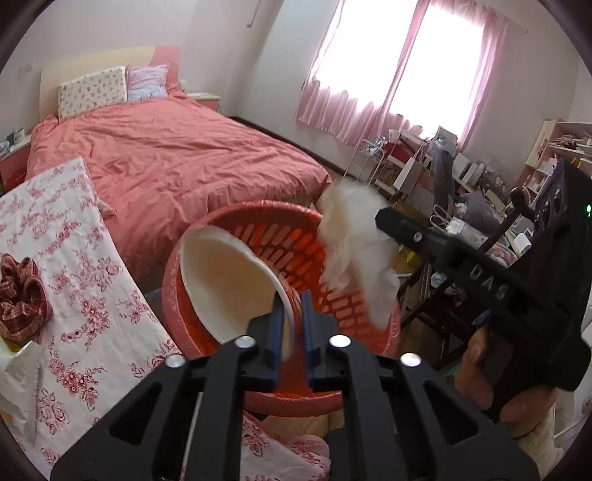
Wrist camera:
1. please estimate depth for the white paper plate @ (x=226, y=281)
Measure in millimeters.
126
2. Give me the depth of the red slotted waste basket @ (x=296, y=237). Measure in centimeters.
36.6
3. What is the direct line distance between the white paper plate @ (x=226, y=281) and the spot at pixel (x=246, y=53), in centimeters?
327.9
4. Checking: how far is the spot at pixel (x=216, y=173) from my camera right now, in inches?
31.1
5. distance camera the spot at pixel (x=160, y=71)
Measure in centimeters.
143.7
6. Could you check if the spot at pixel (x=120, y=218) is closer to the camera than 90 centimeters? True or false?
True.
